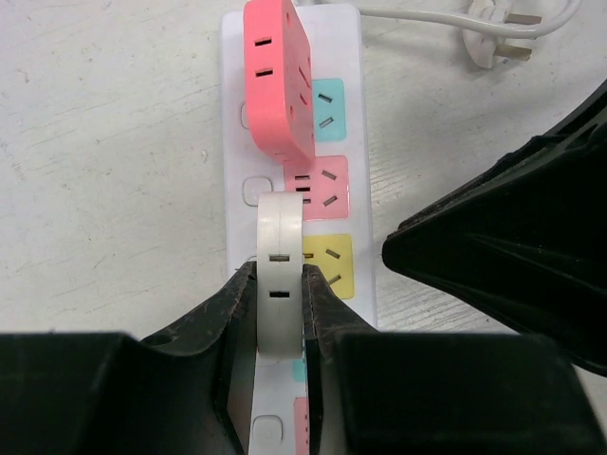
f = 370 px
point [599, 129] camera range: 90mm
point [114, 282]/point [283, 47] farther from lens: point [114, 282]
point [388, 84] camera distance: 231mm
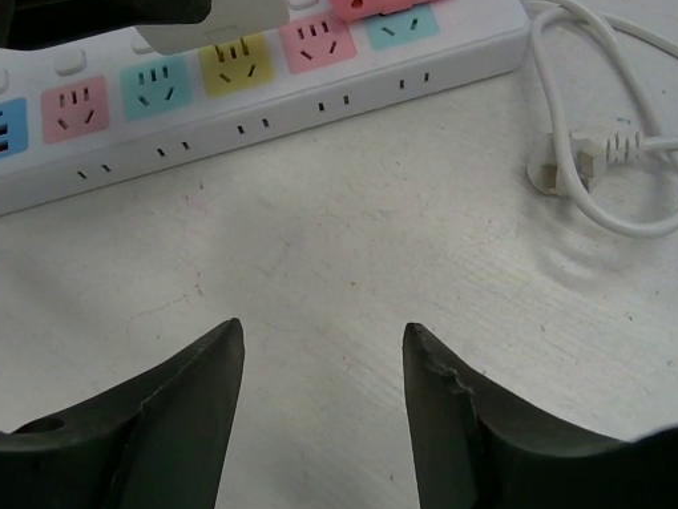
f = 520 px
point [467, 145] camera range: 268mm
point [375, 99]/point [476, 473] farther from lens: point [375, 99]
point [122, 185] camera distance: 281mm
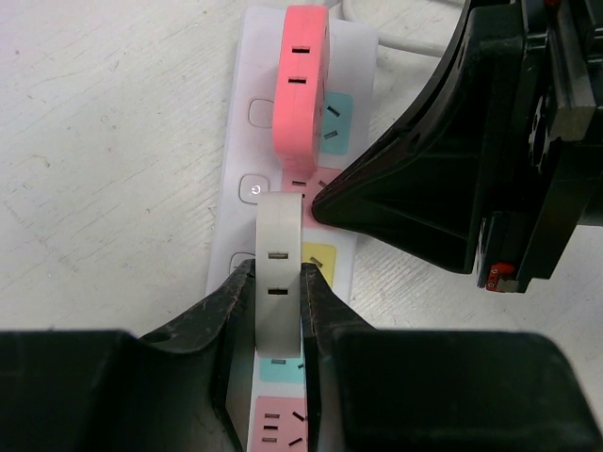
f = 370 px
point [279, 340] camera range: 124mm
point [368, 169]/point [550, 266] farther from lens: point [368, 169]
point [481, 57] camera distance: 91mm
